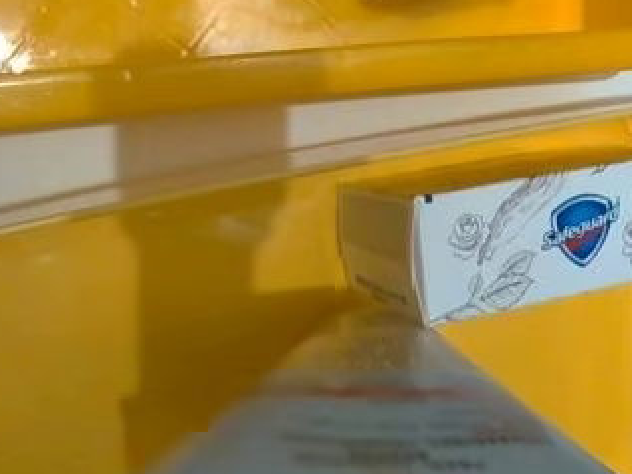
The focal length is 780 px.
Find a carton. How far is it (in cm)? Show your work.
Location: (533, 244)
Opposite edges: (527, 176), (540, 301)
Apparent size = sqrt((540 - 527)^2 + (301 - 176)^2) = 126 px
Actual size ≈ 3.3 cm
Depth = focal length * actual size / apparent size = 780 * 3.3 / 126 = 20.4 cm
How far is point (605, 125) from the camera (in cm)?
27.5
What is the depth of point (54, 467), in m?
0.249
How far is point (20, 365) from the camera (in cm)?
23.7
